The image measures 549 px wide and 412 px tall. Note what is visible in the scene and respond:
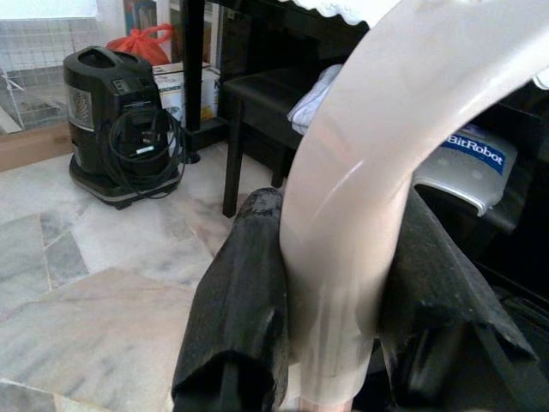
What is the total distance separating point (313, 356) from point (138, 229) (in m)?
1.033

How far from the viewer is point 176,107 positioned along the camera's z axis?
129.4cm

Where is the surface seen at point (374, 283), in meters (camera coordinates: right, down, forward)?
(0.018, 0.015, 0.064)

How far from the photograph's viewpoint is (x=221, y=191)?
1.230 meters

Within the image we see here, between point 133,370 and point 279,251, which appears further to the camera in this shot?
point 133,370

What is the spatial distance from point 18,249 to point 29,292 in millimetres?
148

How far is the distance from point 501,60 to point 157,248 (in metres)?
0.999

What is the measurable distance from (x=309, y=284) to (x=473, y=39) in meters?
0.057

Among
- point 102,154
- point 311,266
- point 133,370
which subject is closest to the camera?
point 311,266

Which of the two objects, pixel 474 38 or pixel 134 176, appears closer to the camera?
pixel 474 38

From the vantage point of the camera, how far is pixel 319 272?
63 millimetres

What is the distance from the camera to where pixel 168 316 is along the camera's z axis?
830 millimetres

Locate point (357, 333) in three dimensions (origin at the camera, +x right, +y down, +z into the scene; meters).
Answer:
(0.017, 0.027, 0.071)

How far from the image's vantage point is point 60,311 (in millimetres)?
797

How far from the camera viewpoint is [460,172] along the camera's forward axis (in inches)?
24.25

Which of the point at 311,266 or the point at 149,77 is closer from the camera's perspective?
the point at 311,266

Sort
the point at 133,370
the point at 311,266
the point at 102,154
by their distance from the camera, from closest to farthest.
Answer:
1. the point at 311,266
2. the point at 133,370
3. the point at 102,154

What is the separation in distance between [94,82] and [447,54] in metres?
0.998

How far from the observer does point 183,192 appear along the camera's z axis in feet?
3.901

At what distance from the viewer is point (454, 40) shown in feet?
0.226

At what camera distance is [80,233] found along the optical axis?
3.188 feet

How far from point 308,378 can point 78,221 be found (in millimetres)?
1086

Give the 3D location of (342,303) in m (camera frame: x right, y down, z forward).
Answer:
(0.013, 0.020, 0.066)
